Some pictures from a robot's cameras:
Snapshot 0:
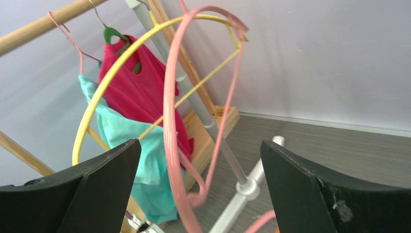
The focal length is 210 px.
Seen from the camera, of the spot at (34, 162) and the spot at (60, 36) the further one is the spot at (60, 36).
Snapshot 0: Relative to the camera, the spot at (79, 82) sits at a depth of 25.3 inches.
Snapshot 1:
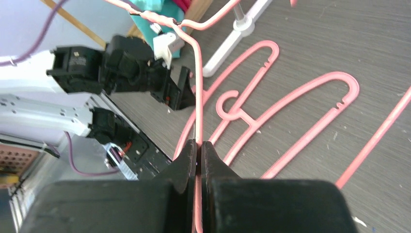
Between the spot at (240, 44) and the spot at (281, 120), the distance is 10.0 inches.
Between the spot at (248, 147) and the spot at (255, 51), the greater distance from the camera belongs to the spot at (255, 51).
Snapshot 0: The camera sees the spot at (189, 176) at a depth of 25.9 inches.
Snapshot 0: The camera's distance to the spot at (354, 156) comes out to 20.0 inches.
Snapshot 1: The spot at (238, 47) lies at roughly 23.4 inches from the camera.
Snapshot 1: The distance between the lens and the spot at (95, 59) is 14.9 inches.
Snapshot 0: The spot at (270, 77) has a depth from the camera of 25.8 inches.
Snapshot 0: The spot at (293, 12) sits 19.2 inches from the camera.
